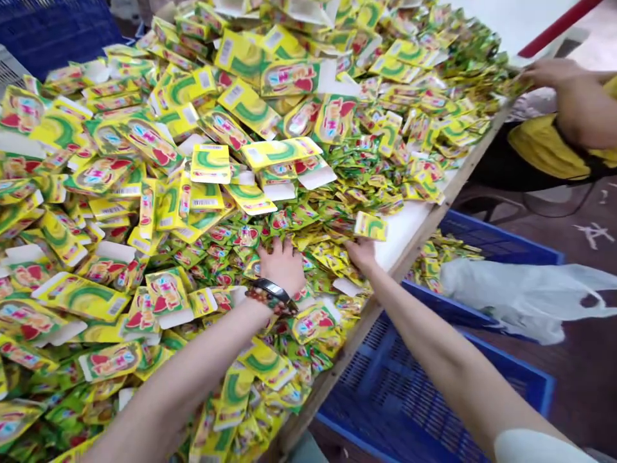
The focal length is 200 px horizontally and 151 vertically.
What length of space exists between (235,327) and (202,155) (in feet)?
1.058

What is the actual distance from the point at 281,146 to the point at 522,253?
138.4cm

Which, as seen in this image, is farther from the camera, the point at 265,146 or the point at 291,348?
the point at 291,348

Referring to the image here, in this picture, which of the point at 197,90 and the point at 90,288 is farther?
the point at 197,90

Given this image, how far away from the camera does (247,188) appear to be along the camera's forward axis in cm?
31.4

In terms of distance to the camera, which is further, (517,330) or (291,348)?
(517,330)

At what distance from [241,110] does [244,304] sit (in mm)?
412

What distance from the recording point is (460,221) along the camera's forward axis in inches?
48.45

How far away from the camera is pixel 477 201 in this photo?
1.878 metres

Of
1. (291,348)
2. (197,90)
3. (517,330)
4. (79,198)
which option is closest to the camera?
(79,198)

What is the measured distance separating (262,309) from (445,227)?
1260 millimetres

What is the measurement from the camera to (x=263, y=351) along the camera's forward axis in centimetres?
34.0

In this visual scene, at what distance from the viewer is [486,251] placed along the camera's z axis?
4.286 feet

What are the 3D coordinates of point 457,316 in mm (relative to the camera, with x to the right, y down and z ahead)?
(536, 434, 973)

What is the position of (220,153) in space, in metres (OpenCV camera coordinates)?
(-0.141, -0.166, 0.292)

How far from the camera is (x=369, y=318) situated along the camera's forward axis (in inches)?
18.70

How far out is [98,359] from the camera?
0.231m

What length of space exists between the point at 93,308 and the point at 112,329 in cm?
6.6

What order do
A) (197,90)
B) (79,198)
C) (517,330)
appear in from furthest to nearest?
(517,330) → (197,90) → (79,198)

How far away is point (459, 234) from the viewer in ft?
4.150

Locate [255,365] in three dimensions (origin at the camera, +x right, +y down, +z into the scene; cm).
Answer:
(-9.3, 30.7, 33.5)

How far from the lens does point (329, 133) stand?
366 mm

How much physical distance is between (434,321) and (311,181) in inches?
12.75
